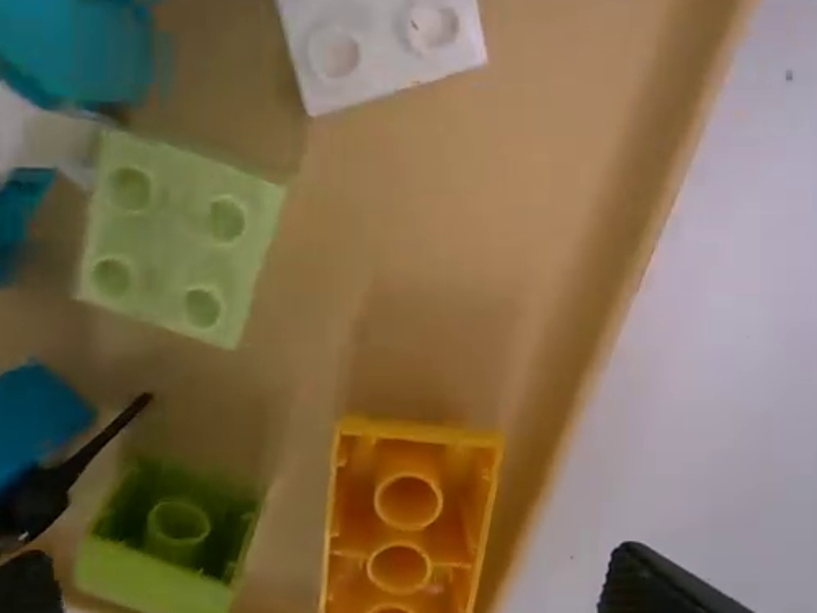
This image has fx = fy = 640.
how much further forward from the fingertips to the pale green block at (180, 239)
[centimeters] Estimated 3.6 centimeters.
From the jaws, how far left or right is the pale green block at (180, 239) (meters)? 0.026 meters to the left or so.
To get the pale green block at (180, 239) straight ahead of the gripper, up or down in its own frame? Move the gripper up.
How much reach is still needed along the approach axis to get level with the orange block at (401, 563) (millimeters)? 29 millimeters or so.
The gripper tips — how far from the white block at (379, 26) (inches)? Estimated at 3.5 inches.
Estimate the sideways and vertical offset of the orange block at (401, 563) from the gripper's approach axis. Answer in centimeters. Shift 1.4 centimeters to the right and 2.4 centimeters down.
